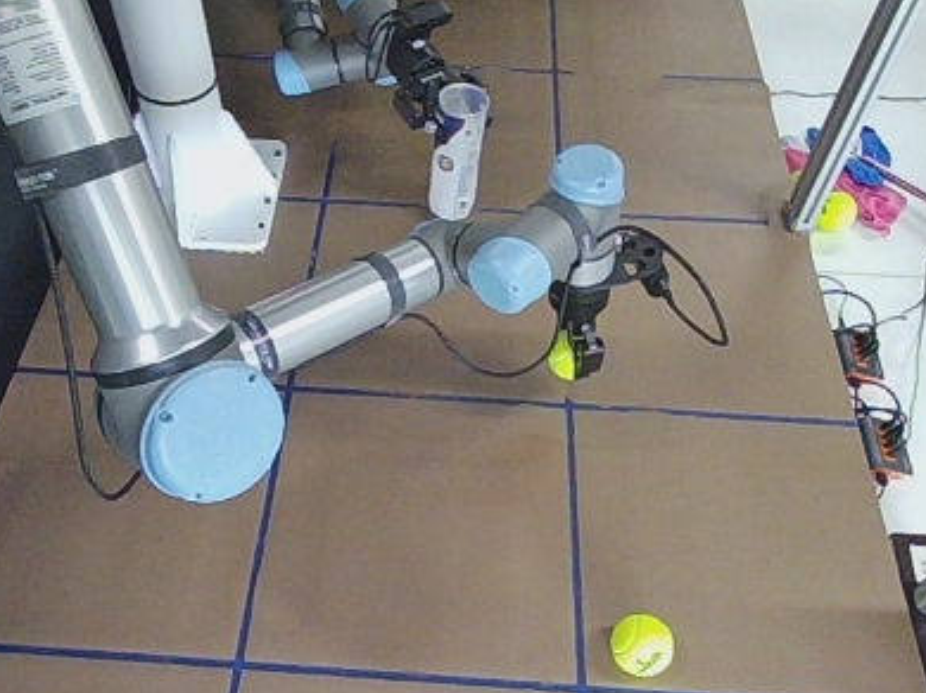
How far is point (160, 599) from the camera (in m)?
1.070
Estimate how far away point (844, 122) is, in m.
1.273
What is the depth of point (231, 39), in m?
1.763
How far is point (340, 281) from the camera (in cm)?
90.9
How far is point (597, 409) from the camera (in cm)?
123.8
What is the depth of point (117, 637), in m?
1.044
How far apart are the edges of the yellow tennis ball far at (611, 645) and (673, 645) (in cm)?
6.7
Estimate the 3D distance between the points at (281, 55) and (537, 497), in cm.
86.0
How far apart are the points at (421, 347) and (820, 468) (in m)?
0.575
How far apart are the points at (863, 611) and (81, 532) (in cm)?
97.5
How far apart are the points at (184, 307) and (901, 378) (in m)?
1.202
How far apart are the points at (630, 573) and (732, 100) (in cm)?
101.4
